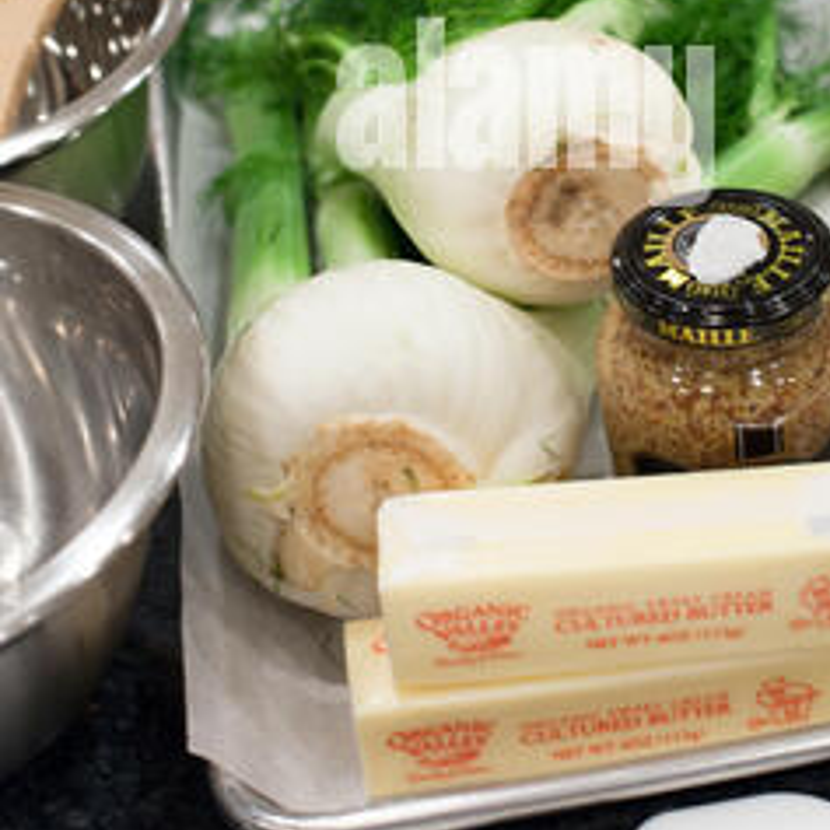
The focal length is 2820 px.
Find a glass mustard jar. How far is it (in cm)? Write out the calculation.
Position in the image: (726, 337)
Endpoints: (695, 467), (761, 194)
Size in the image = √((761 − 695)² + (467 − 194)²) = 281 px
Real size ≈ 7.0 cm
Depth = focal length × real size / size in the image = 2820 × 7.0 / 281 = 70.2 cm
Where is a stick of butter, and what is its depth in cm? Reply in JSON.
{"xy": [635, 572], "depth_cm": 66.3}
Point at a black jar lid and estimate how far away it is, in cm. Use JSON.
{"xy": [740, 295], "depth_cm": 68.2}
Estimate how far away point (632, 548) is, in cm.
66.9
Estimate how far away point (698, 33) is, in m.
0.888
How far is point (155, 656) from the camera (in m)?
0.754
